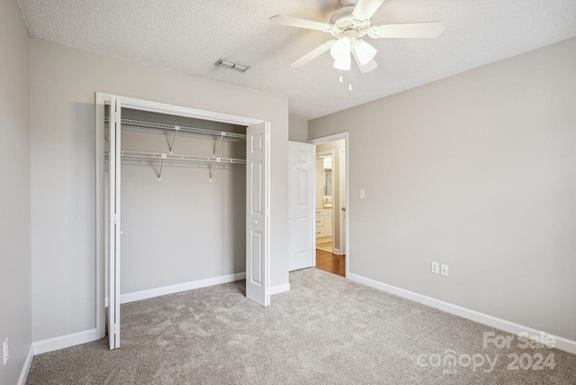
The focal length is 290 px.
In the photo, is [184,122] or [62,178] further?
[184,122]

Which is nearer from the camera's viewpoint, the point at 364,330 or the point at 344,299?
the point at 364,330

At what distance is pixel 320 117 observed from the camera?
4.89 metres

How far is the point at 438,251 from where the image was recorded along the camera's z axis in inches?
127

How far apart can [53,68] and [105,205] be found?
1.22 metres

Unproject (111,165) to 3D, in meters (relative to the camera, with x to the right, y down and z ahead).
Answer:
(-1.42, -0.22, 2.30)

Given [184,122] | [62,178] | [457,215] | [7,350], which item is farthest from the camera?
[184,122]

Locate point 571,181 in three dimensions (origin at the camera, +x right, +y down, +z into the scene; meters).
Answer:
(2.32, -0.09, 2.34)

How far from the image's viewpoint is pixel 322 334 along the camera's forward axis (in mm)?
2605

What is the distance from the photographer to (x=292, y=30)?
224cm

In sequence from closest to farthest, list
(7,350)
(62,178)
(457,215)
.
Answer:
(7,350)
(62,178)
(457,215)

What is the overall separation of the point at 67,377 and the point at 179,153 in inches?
97.4

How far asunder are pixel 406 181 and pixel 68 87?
11.9 feet

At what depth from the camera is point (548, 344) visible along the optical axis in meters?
2.42

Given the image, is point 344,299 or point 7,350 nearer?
point 7,350

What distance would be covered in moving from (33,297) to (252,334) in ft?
5.90

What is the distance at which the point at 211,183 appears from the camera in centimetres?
397

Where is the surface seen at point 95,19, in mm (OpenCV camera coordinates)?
(-1413, -1270, 2105)

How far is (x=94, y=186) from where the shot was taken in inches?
101

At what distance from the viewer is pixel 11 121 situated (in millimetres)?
1761

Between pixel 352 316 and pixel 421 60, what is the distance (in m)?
2.63

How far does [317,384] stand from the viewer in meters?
1.93

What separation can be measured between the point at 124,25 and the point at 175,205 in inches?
82.0
